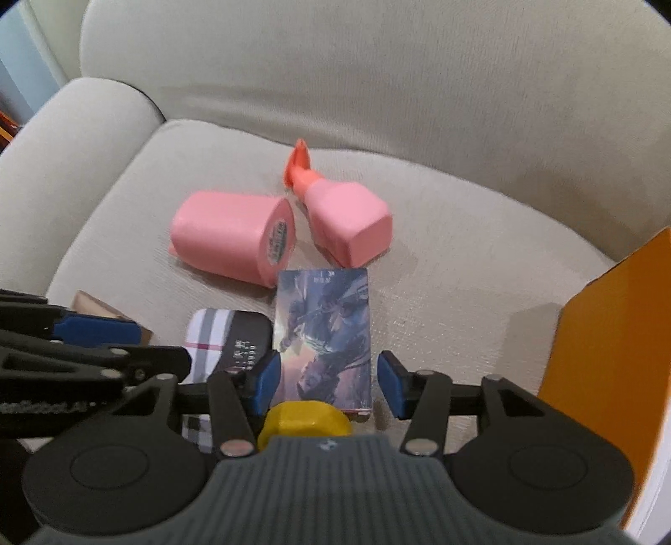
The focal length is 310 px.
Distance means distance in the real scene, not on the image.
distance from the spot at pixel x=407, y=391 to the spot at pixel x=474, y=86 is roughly 9 inches
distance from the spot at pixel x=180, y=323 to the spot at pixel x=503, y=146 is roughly 12 inches
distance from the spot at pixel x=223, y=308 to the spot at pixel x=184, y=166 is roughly 7 inches
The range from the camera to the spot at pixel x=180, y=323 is 8 inches.
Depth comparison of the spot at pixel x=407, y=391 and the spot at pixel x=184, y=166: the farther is the spot at pixel x=184, y=166.
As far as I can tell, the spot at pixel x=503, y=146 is 9 inches from the camera.
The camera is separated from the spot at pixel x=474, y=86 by 8 inches.
